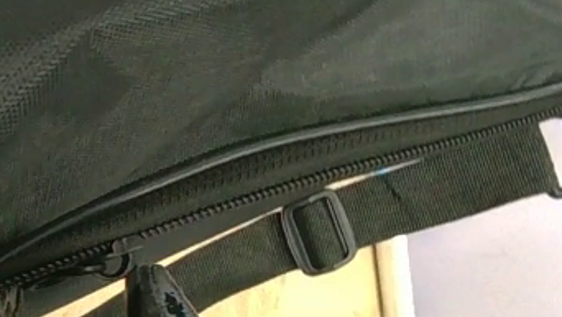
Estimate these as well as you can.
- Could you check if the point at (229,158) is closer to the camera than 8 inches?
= yes
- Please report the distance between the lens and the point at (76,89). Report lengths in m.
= 0.114
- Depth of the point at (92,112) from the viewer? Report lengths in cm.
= 11.7
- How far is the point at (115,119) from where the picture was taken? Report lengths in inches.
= 4.7
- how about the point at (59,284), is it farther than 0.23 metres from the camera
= no
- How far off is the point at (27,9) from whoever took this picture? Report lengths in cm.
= 11.3
